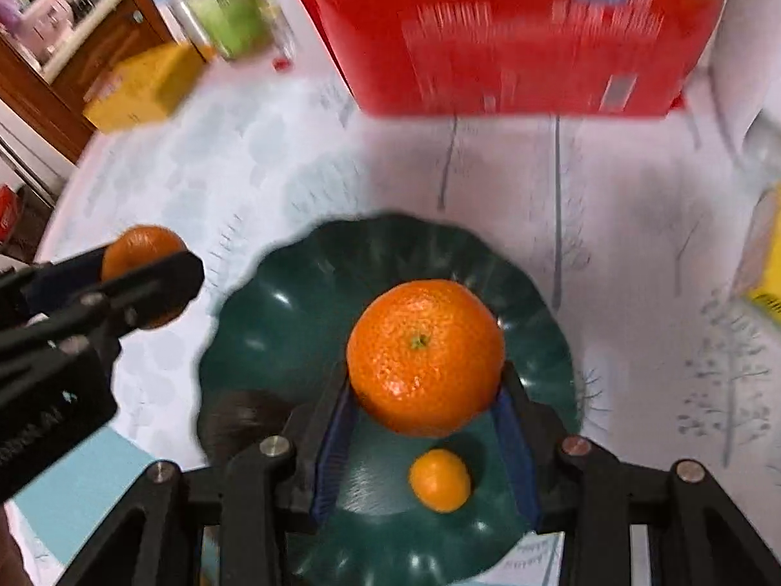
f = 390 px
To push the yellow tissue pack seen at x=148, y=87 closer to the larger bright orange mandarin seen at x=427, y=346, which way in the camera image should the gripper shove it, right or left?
Right.

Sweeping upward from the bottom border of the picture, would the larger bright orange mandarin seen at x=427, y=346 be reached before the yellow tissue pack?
Yes.

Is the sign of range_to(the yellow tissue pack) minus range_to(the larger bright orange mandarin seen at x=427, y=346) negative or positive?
Positive.

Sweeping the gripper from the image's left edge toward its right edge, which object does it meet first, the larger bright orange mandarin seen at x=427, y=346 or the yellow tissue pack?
The yellow tissue pack.

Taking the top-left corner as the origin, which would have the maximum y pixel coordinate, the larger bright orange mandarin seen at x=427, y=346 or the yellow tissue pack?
The larger bright orange mandarin.

